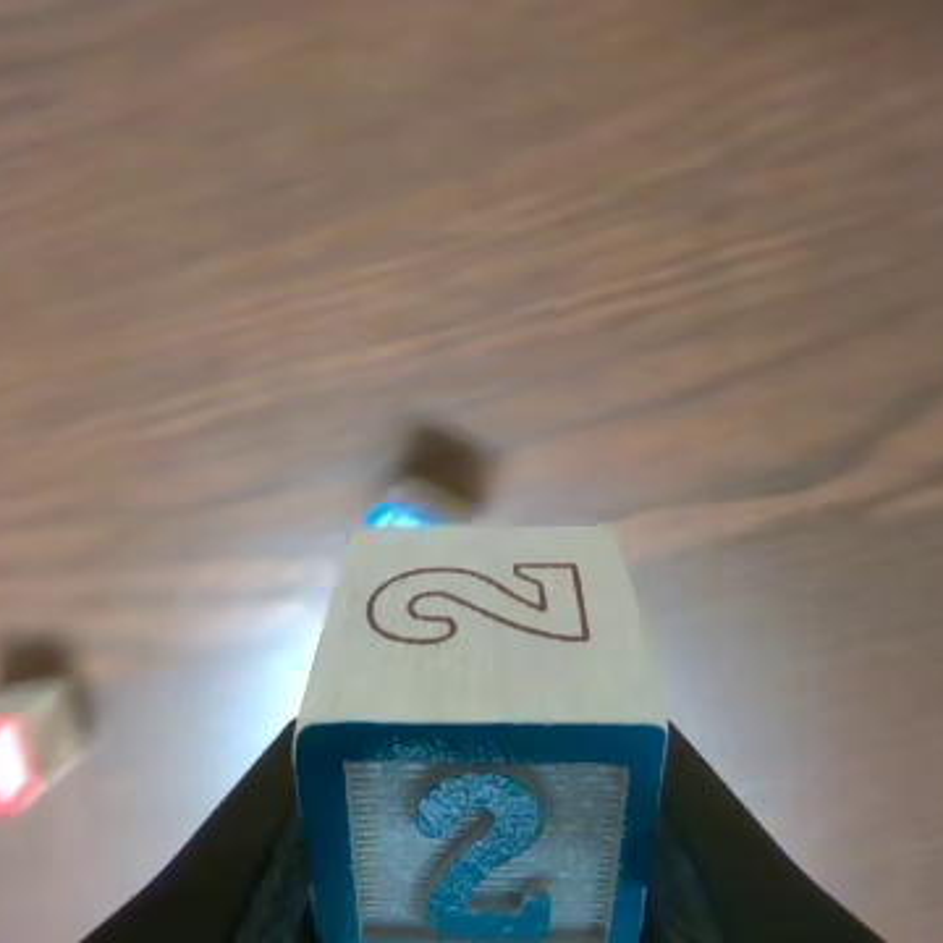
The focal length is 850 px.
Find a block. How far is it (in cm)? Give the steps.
Location: (480, 745)
Edge pixels: (297, 734), (666, 734)
Span in pixels = 666 − 297 = 369 px
True span ≈ 2.9 cm
Depth = focal length × true span / span in pixels = 850 × 2.9 / 369 = 6.7 cm
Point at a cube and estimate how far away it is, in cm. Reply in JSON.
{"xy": [3, 750], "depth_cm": 28.1}
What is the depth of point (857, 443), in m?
0.25
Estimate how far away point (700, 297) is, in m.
0.25
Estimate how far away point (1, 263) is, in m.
0.28
